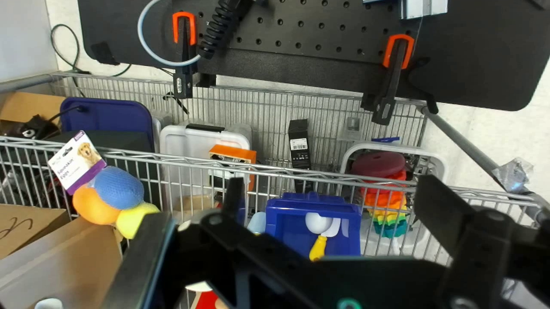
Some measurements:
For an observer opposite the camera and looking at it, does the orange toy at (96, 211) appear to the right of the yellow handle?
yes
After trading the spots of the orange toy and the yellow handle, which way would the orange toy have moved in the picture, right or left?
right
